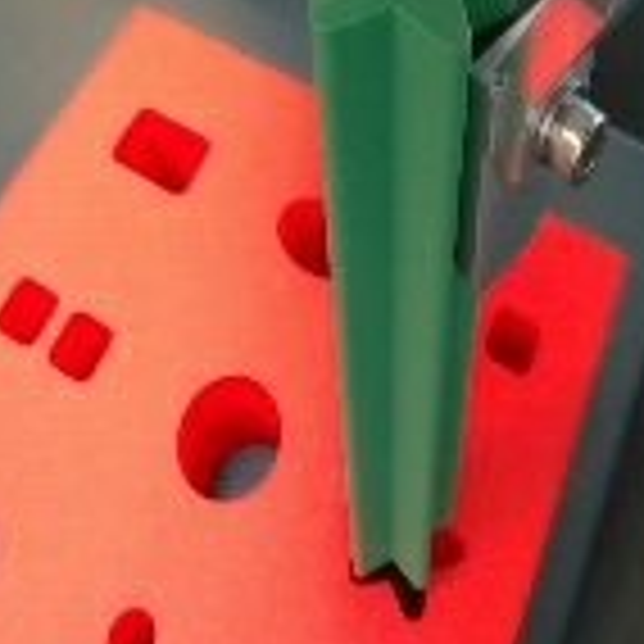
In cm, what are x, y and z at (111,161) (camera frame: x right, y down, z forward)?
(-8.4, -4.9, 29.7)

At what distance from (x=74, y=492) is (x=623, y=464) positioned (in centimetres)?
20.9

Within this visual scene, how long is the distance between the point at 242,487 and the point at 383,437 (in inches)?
4.82

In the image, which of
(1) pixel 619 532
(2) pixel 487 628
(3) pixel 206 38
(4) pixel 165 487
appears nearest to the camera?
(2) pixel 487 628

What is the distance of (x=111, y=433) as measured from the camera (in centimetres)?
25.3

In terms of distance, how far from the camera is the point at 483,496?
0.234 metres

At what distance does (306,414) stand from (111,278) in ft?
0.281

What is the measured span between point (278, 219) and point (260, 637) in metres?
0.119

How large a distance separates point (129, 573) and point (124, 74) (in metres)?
0.162

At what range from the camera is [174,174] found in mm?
322

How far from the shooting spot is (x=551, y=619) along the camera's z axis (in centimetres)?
26.3

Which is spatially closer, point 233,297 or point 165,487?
point 165,487

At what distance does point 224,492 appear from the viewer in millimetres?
289

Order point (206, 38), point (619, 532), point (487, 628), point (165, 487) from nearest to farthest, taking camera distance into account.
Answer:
point (487, 628)
point (165, 487)
point (619, 532)
point (206, 38)

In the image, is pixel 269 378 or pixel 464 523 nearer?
pixel 464 523

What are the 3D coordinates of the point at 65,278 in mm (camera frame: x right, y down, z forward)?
(-95, -12, 277)

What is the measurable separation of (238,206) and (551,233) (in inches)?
4.85

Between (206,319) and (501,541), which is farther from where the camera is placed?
(206,319)

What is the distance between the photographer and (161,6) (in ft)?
1.302

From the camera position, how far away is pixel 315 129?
296mm

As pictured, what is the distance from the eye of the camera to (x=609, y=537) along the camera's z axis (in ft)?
0.875

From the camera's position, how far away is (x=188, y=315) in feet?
0.879

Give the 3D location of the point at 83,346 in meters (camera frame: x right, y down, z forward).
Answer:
(-0.088, 0.007, 0.277)
